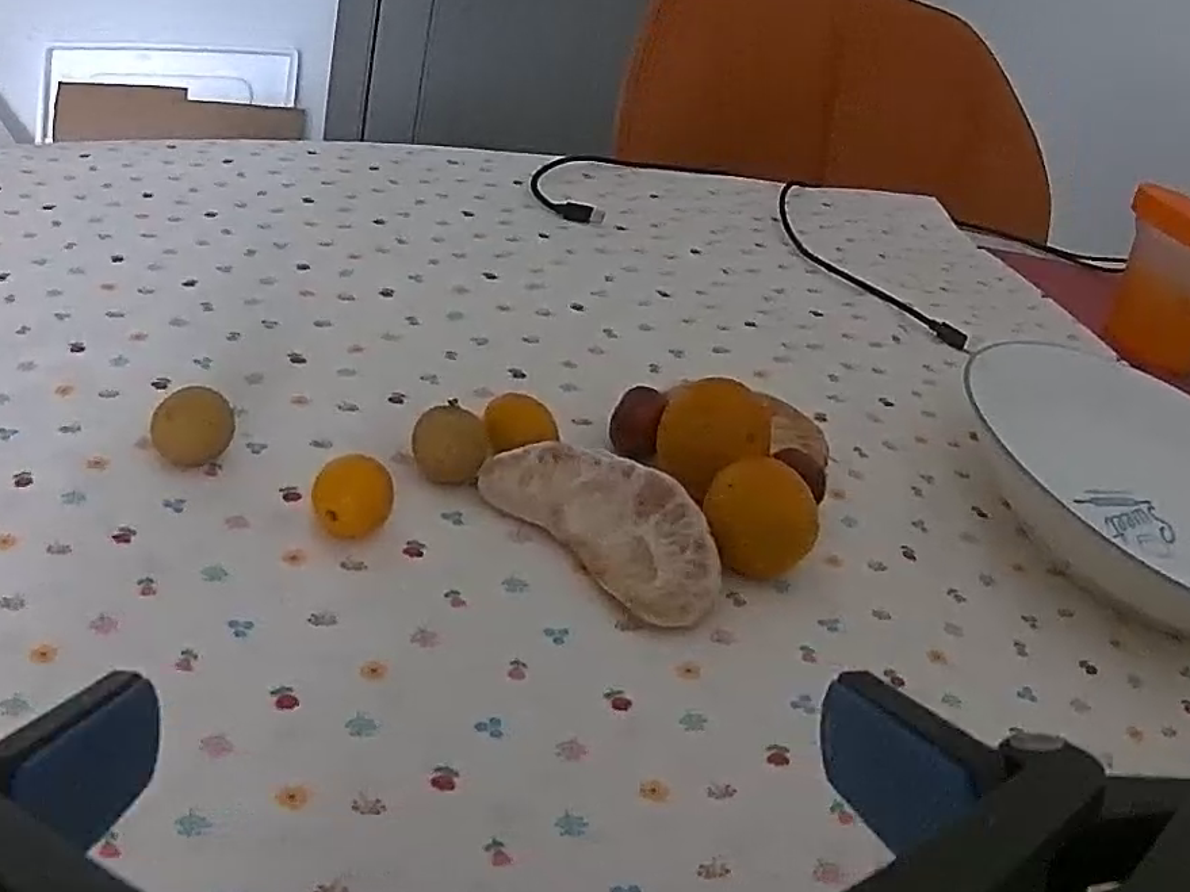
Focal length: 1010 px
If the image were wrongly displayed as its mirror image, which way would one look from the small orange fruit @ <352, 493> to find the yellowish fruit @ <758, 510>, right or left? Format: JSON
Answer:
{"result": "left"}
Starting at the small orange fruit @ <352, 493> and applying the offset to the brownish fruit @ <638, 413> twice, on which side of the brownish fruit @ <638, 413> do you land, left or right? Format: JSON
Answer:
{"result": "right"}
